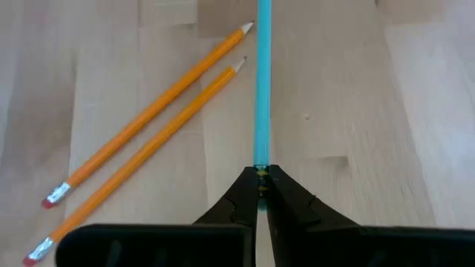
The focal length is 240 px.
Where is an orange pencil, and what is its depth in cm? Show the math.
Pixel: (225, 47)
Opposite edges: (44, 206), (253, 23)
Size in the image = sqrt((253 - 44)^2 + (206 - 23)^2) = 278 px
Real size ≈ 19.1 cm
Depth = focal length * real size / size in the image = 240 * 19.1 / 278 = 16.5 cm
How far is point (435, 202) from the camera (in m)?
0.148
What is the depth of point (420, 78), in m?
0.169
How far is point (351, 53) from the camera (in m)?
0.175
